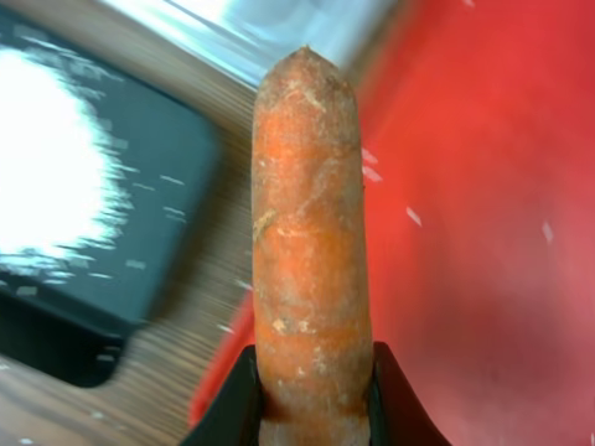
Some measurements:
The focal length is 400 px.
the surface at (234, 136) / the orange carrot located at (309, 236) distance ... 17.8 cm
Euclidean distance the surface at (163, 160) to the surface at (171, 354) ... 13.6 cm
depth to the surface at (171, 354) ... 28.5 cm
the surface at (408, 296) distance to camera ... 26.0 cm
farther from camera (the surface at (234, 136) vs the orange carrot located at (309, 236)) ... the surface at (234, 136)
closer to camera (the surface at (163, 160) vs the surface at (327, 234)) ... the surface at (327, 234)
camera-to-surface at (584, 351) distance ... 26.3 cm
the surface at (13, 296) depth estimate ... 27.7 cm
